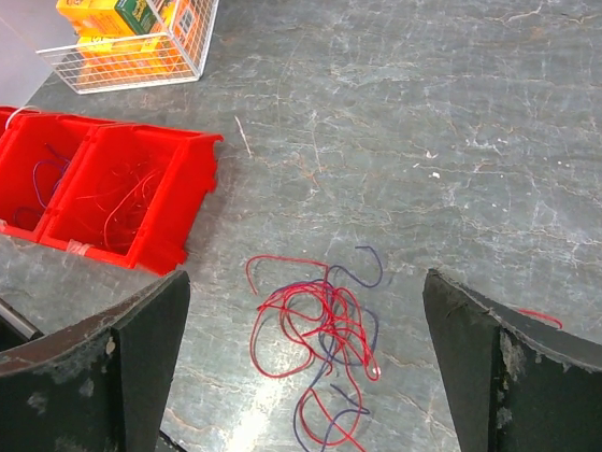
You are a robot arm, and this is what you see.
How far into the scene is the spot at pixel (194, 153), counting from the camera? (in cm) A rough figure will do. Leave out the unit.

44

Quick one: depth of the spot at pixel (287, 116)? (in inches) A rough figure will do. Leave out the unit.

20

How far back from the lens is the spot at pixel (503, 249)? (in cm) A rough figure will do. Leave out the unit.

38

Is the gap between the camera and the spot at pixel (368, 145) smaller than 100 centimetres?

Yes.

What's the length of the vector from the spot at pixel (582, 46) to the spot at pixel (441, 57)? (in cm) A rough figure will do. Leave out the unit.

15

